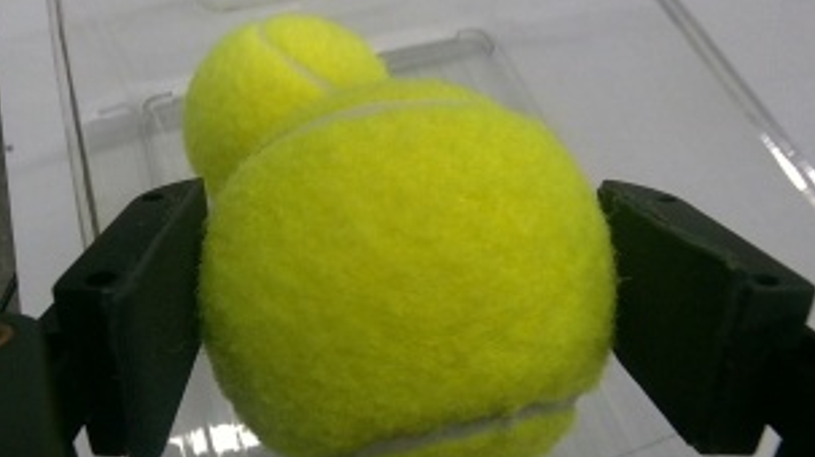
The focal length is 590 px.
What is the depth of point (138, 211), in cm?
9.5
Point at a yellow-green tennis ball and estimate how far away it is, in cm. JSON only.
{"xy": [407, 280], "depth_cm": 8.0}
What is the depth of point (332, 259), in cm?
8.2
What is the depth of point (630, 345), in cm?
10.0
